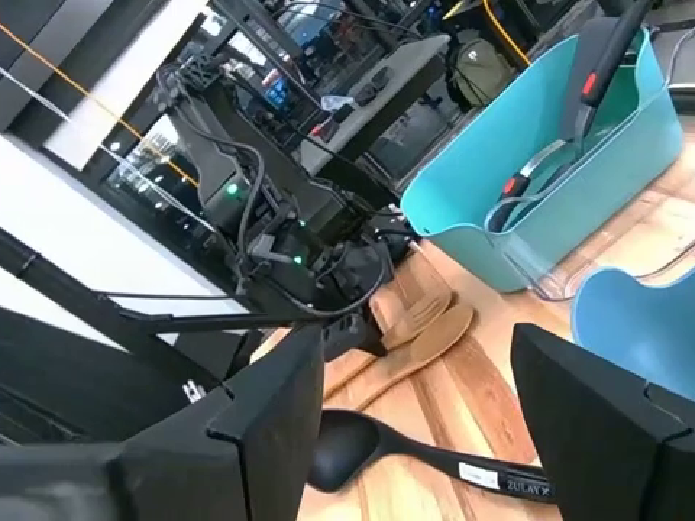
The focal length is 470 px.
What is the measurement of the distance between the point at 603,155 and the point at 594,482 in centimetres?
40.1

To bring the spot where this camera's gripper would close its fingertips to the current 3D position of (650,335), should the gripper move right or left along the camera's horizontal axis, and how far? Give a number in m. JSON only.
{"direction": "right", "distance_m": 0.156}

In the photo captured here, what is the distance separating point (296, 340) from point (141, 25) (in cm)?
377.5

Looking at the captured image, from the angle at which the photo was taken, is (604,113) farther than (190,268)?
No

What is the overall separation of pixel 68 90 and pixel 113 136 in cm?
37.9

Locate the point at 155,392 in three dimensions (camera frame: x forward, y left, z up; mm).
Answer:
(3045, 1205, -838)

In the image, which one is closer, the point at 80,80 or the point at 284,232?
the point at 284,232

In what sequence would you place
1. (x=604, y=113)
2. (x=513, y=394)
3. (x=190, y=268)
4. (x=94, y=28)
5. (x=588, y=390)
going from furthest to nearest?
(x=190, y=268) → (x=94, y=28) → (x=604, y=113) → (x=513, y=394) → (x=588, y=390)

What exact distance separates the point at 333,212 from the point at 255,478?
2.083ft

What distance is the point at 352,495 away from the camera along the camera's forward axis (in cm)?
46.8

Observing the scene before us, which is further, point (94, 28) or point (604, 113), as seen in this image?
point (94, 28)

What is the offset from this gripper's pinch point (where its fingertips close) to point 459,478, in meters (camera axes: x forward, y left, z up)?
(0.248, -0.069, -0.150)

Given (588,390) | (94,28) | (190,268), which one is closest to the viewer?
(588,390)

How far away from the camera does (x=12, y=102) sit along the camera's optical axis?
3195 millimetres

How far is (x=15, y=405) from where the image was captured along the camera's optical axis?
2.405 metres

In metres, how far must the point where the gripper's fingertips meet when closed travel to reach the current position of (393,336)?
0.513

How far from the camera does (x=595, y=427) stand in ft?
0.229

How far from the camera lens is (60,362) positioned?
110.82 inches

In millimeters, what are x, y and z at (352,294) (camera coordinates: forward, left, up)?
(535, -7, -39)

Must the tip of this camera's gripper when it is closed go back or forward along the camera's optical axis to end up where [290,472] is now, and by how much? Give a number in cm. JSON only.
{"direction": "back", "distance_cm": 2.9}

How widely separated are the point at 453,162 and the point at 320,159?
59.7cm

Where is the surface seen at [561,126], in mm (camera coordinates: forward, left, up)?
(501, -236, 148)

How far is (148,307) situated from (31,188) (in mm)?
3199

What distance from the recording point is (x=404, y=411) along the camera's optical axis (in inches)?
19.42

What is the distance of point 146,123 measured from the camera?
3.422 metres

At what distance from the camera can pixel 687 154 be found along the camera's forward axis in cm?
42.4

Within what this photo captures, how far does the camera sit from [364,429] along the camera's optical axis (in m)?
0.479
